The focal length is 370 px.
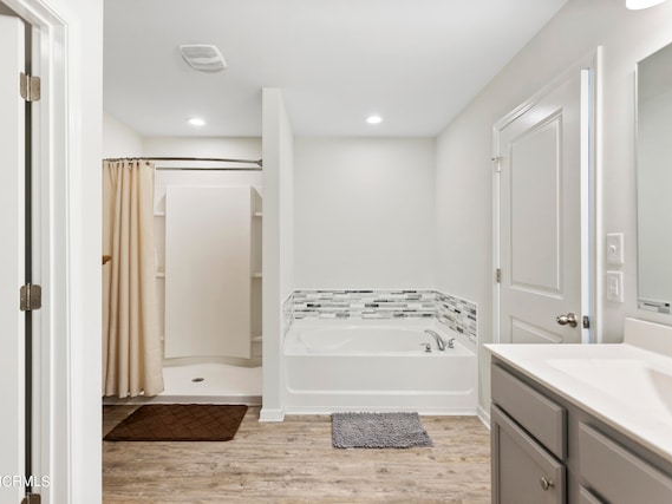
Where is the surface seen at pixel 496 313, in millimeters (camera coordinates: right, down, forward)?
(1012, 389, 2378)

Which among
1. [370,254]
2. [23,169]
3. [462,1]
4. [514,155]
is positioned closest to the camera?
[23,169]

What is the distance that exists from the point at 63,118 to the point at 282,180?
1.74m

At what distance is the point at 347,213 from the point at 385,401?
6.04 ft

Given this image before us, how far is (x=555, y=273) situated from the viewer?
1.78m

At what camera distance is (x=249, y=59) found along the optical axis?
7.48 feet

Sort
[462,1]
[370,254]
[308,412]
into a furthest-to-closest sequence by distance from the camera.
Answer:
1. [370,254]
2. [308,412]
3. [462,1]

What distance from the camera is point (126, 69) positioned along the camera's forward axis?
93.9 inches

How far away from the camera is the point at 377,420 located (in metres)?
2.63

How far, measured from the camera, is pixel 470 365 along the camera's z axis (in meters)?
2.83

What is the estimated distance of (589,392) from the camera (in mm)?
929

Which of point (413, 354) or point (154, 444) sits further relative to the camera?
point (413, 354)

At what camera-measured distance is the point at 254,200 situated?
379cm

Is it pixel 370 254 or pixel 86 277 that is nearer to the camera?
pixel 86 277

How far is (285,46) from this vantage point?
214cm

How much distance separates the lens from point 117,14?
182 centimetres

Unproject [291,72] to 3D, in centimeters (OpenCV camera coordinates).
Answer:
(-30, -119, 245)

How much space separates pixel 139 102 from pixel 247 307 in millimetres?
2050

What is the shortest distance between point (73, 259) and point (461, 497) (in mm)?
2012

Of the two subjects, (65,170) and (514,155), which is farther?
(514,155)

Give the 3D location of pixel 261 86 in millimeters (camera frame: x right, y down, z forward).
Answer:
(-541, -1195, 2659)

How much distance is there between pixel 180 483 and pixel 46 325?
124 centimetres

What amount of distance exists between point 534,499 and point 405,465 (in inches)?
45.8
